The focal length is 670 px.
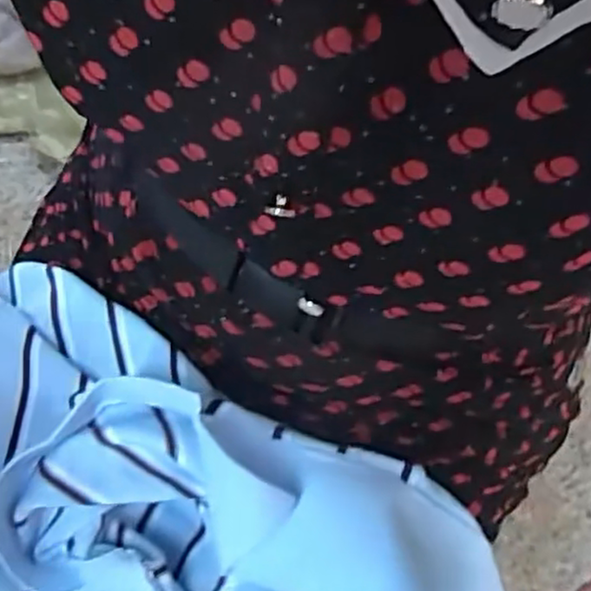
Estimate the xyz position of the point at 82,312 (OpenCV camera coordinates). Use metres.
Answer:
(-0.123, 0.011, 0.384)

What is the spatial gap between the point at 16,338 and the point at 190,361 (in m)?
0.099

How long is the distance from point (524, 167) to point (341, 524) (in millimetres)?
204

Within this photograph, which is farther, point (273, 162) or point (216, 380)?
point (216, 380)

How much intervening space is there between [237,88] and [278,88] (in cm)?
1.6

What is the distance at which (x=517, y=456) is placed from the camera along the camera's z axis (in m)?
0.399

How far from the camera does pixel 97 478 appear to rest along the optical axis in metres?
0.332

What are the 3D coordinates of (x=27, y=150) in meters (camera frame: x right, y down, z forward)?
(-0.471, -0.250, 1.182)

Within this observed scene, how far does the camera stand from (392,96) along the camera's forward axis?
189 millimetres

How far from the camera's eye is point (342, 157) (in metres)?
0.208

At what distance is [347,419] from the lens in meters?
0.360

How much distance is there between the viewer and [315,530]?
12.75 inches

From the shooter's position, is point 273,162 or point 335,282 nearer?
point 273,162

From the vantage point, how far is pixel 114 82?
0.753ft

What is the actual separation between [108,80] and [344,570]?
0.777 feet

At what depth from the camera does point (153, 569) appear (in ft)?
1.089

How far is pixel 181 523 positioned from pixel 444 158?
272 mm

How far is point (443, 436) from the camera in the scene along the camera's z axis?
37.2 cm

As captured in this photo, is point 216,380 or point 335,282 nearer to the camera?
point 335,282

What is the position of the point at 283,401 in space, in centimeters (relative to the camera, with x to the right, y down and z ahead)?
(-0.7, 5.9, 36.6)

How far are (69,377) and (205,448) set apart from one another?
0.341 ft

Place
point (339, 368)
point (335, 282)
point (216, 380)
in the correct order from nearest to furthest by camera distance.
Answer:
point (335, 282) < point (339, 368) < point (216, 380)

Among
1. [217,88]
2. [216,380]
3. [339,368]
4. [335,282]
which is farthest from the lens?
[216,380]
